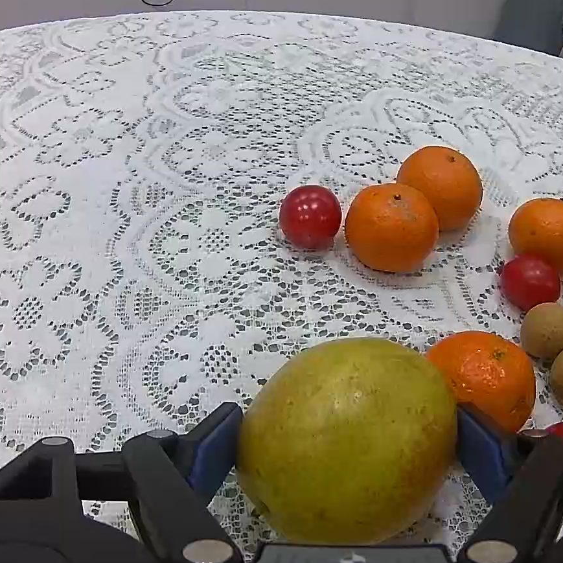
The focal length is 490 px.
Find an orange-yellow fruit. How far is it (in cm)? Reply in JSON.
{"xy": [440, 173], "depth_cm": 24.0}
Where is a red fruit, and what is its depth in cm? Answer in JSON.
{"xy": [311, 214], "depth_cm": 22.3}
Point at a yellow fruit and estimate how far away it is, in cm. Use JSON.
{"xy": [549, 328], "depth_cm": 20.8}
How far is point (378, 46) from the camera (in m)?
0.422
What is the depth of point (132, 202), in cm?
23.8
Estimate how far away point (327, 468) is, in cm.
11.5
